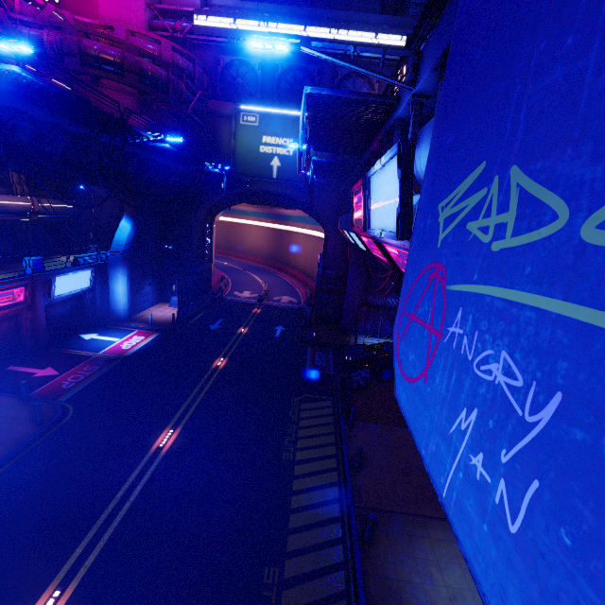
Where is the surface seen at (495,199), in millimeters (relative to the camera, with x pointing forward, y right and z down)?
(2463, 1574, -835)

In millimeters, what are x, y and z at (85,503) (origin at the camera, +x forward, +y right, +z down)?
(10086, -7234, 6698)

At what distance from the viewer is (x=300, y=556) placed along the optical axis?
9.25 metres

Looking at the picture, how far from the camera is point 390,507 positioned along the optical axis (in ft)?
36.2

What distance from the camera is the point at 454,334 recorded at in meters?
2.88

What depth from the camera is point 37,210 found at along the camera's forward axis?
23422 millimetres

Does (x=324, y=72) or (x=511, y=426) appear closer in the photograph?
(x=511, y=426)

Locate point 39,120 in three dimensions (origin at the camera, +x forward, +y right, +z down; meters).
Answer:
(11.49, -10.00, -6.91)

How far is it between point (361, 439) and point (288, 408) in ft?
13.5

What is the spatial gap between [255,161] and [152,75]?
950 cm

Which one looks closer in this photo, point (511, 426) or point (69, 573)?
point (511, 426)

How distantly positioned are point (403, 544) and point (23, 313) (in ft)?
75.7

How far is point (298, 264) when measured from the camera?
2040 inches

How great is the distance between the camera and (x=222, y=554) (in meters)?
9.06

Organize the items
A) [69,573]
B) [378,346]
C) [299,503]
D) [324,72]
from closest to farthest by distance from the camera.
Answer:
1. [69,573]
2. [299,503]
3. [378,346]
4. [324,72]

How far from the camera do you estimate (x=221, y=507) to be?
413 inches

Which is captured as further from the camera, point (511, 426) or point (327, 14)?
point (327, 14)

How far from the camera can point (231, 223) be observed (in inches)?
2640

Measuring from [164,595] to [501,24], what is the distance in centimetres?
1268

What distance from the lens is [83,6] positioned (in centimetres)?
2372

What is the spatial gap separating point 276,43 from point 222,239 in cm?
6651

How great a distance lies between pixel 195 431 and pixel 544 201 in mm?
15115

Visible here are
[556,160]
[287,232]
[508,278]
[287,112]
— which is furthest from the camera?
[287,232]
